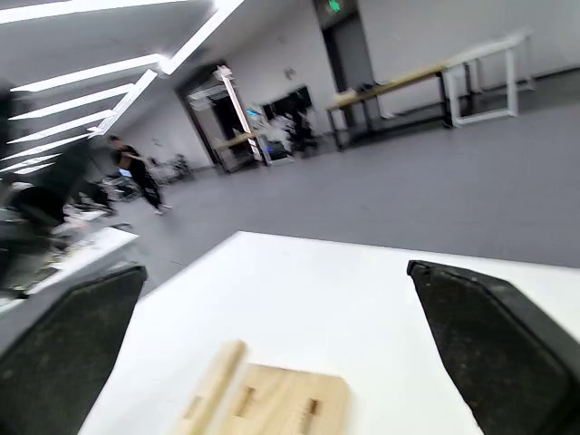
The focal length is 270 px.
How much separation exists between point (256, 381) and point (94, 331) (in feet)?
0.967

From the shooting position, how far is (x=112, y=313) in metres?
0.077

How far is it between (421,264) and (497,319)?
1.29 inches

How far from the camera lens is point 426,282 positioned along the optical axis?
3.44 inches

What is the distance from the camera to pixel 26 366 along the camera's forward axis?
5.1 cm

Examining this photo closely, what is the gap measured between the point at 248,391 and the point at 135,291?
0.926 ft

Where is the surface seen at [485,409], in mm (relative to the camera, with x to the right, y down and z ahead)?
(48, 40, 66)

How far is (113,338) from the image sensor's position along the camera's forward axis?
77 mm

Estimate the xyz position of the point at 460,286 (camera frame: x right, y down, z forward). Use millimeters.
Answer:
(46, 12, 72)

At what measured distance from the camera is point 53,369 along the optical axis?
57 mm

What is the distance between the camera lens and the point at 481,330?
0.065 metres

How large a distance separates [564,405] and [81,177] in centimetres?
25.2

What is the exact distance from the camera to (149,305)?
64.1 centimetres

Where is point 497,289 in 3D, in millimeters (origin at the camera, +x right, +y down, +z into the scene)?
(50, 11, 65)

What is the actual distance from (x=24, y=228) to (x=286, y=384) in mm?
273

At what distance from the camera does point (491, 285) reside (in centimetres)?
6.7

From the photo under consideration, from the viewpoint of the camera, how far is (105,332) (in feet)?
0.242
